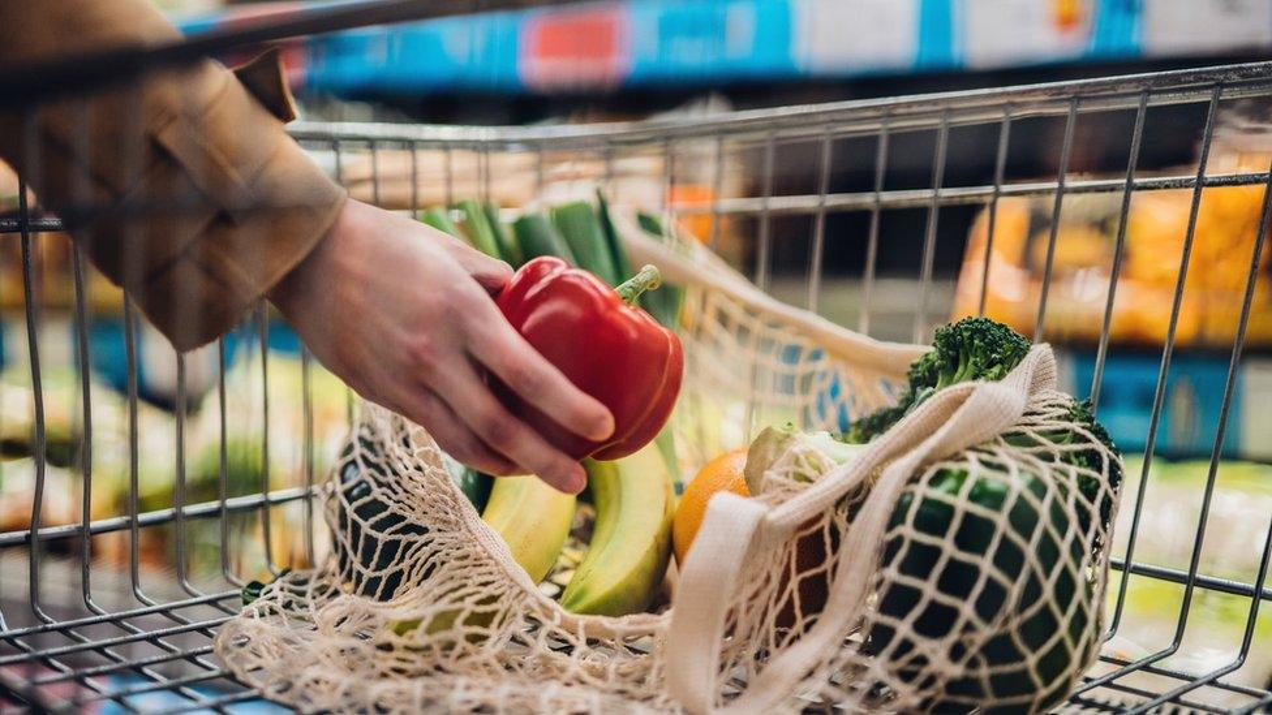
distance from the banana near column 523, row 535 to the banana bunch near column 613, row 533, in cm? Answer: 4.9 centimetres
I'm wondering how far the orange fruit near column 703, row 494 is from the spot at column 515, row 244. [cm] Answer: 26.9 centimetres
Estimate depth: the orange fruit near column 703, row 494. [cm] Answer: 67.7 centimetres
